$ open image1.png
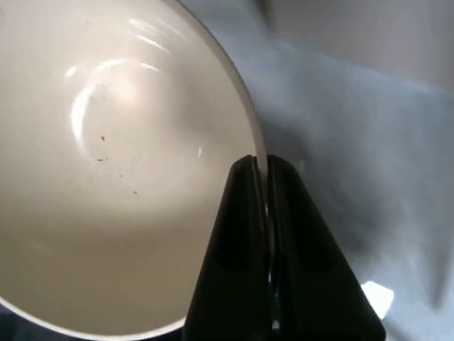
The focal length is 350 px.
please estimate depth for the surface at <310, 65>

0.652 m.

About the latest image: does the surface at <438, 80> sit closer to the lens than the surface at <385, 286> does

Yes.

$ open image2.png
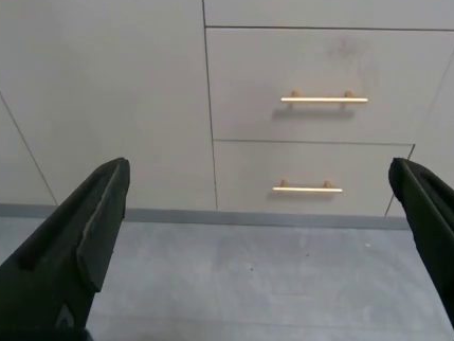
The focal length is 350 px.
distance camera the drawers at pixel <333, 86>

0.624 m.

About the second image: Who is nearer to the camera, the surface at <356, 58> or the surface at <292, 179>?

The surface at <356, 58>.

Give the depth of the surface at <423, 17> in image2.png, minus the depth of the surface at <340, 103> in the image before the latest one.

-0.111 m.

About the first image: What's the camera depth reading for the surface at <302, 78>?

0.658 m.

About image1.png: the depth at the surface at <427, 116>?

0.607 m.

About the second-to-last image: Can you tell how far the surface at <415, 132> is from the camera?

0.615 m.

